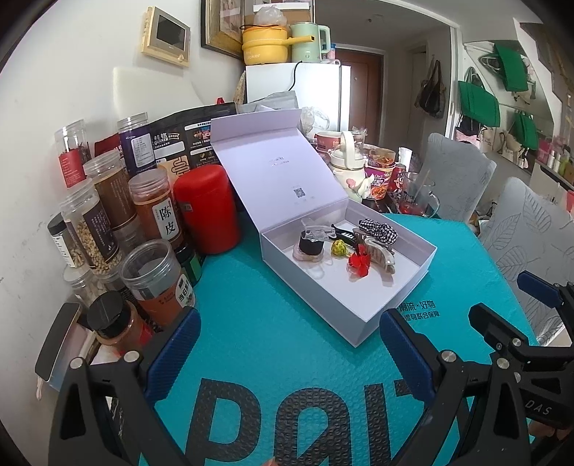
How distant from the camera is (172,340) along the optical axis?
0.08 meters

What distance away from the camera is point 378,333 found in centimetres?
26.6

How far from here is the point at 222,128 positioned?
1.305 feet

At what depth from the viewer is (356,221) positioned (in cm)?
47.1

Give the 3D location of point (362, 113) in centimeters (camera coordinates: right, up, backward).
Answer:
(130.4, 208.0, -334.0)

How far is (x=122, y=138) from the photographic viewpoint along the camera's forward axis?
0.890ft

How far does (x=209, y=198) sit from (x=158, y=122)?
202 millimetres

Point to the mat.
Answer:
(274, 362)

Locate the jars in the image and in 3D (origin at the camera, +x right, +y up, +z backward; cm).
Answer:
[158, 282], at (-15.3, -5.7, -22.9)

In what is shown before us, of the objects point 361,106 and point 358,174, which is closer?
point 358,174

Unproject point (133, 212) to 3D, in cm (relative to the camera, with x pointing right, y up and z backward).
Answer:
(-21.8, 3.2, -26.5)

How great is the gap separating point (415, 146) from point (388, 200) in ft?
7.69

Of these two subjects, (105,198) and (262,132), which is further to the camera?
(262,132)

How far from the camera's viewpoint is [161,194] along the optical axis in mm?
264

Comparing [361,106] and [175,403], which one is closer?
[175,403]

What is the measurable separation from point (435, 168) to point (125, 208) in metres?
1.09

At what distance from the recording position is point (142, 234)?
0.28 meters

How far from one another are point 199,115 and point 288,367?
46.2 centimetres

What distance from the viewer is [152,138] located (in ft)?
1.15
